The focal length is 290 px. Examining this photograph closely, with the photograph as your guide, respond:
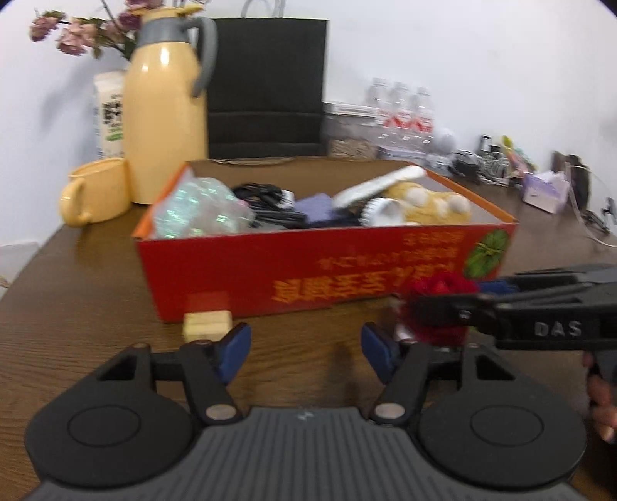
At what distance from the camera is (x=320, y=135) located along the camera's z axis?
535 millimetres

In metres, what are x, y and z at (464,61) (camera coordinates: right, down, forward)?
(0.452, -0.561, 0.590)

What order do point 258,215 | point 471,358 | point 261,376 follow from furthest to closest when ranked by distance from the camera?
point 258,215 > point 261,376 > point 471,358

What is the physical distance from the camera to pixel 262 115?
49.6 cm

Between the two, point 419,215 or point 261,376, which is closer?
point 261,376

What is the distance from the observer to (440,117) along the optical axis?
0.675 meters

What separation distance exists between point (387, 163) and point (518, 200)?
18.39 inches

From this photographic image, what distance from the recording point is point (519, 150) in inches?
29.10

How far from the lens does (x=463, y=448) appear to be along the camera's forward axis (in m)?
0.042

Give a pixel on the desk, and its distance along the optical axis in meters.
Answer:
(77, 292), 0.209 meters

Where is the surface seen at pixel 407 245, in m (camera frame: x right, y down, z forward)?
(0.074, -0.009, 0.200)

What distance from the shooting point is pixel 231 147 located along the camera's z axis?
1.679 feet

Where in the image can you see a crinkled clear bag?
(201, 208)

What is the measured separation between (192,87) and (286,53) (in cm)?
21.7

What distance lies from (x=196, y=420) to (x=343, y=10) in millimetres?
760

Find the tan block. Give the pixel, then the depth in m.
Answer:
[206,321], 0.182 m

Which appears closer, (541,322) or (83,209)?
(541,322)

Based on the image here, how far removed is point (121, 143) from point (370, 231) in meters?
0.458

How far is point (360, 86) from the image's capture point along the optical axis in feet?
1.963

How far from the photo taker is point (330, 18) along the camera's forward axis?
1.619ft
